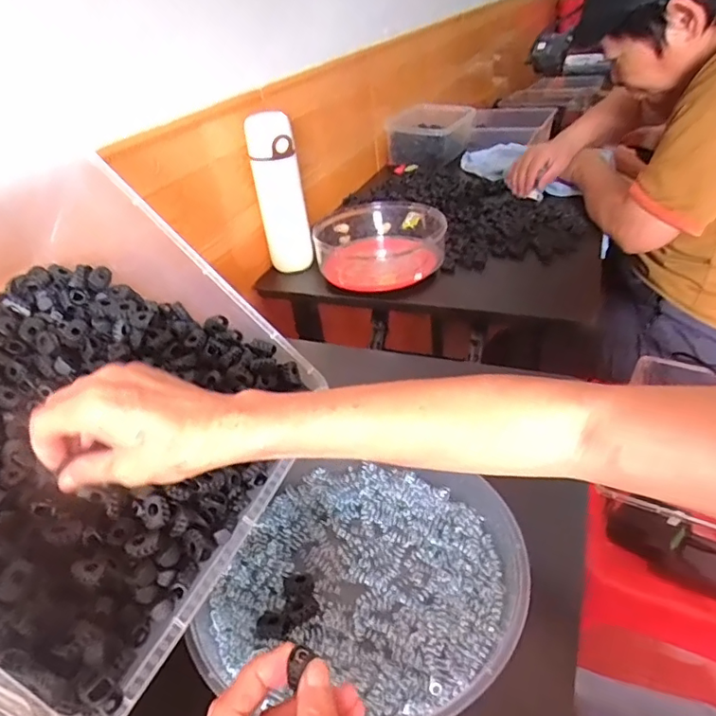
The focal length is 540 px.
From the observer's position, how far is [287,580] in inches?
15.32

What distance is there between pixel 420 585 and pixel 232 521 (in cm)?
14.3

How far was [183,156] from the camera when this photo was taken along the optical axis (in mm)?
776

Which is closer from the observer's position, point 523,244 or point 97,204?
point 97,204

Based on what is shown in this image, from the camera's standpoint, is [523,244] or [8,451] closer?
[8,451]

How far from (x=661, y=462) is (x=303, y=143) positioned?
106.7 cm

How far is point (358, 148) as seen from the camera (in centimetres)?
125.9

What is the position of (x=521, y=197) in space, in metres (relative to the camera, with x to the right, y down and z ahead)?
(0.321, -0.315, 1.056)

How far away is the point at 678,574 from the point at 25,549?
0.722 m

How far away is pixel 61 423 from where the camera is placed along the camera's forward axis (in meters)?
0.309

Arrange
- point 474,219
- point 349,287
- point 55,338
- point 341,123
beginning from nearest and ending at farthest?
point 55,338, point 349,287, point 474,219, point 341,123

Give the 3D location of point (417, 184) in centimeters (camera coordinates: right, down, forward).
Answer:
(11.7, -34.2, 106.0)

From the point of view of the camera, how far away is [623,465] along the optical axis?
298mm

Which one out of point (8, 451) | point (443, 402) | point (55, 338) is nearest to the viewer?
point (443, 402)

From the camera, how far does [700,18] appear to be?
76.1 cm

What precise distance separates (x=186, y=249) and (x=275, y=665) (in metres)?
0.319

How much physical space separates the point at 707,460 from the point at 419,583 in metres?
0.213

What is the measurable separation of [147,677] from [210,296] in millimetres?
283

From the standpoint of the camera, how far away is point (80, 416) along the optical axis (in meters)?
0.305

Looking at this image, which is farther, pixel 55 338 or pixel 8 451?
pixel 55 338

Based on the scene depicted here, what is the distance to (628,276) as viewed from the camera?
1.026m

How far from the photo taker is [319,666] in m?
0.269

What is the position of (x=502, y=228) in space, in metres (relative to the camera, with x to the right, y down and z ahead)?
(0.245, -0.219, 0.913)
